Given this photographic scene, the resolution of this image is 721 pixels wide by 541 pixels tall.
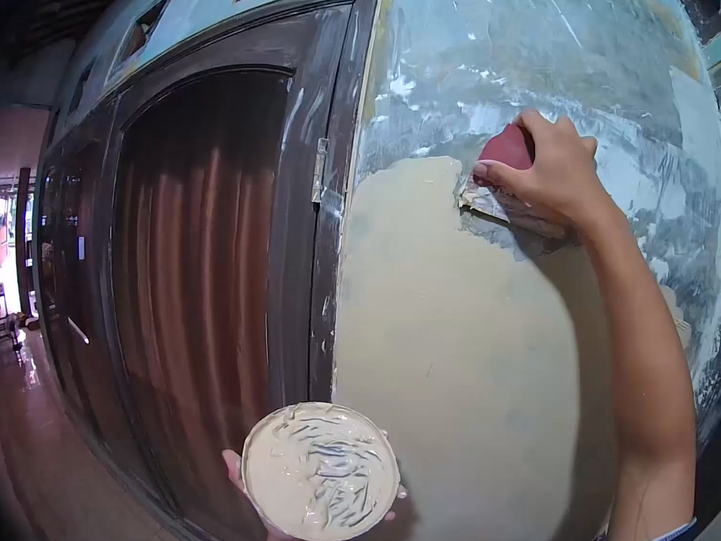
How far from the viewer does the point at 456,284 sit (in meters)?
0.317

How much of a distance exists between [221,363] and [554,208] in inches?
33.25

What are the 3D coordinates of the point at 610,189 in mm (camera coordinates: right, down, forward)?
(289, -99, 243)

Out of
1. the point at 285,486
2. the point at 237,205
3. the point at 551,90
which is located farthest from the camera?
the point at 237,205

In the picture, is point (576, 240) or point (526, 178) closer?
point (526, 178)

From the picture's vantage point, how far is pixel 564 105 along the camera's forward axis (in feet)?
0.806

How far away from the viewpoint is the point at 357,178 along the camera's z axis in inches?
13.26

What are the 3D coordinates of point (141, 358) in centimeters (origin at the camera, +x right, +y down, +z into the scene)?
(-83.8, 32.0, 85.1)

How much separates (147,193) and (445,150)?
0.929m

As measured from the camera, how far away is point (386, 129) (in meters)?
0.318

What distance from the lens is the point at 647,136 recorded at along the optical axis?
0.685 feet

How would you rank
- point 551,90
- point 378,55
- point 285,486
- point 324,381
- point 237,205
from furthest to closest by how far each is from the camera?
1. point 237,205
2. point 324,381
3. point 378,55
4. point 551,90
5. point 285,486

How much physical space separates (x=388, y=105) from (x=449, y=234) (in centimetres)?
17.1

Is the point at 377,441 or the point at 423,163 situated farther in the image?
the point at 423,163

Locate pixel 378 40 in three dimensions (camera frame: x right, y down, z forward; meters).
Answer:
(0.016, -0.306, 0.305)

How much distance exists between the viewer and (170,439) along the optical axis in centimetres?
92.4

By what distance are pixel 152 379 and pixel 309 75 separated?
1.113 meters

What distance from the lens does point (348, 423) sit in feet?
0.941

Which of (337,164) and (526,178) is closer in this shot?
(526,178)

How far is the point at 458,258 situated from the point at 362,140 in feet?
0.585

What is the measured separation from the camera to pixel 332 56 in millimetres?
332

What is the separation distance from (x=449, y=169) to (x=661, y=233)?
0.294m

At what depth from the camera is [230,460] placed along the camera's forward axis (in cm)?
21.3
